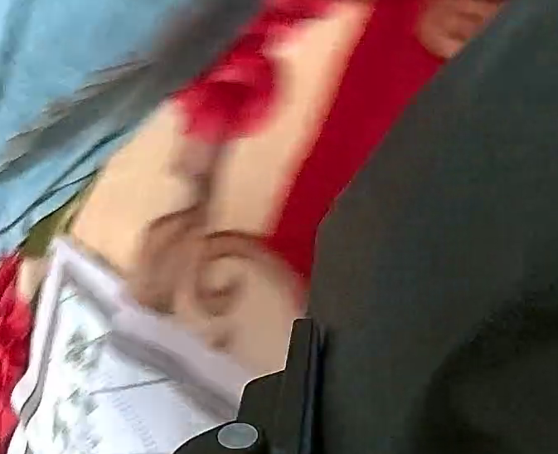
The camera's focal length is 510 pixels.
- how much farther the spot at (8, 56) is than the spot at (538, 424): 26.3 cm.
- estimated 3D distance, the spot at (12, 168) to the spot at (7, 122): 6.5 cm.
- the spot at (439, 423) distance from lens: 6.8 cm.
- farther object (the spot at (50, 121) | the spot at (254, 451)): The spot at (50, 121).
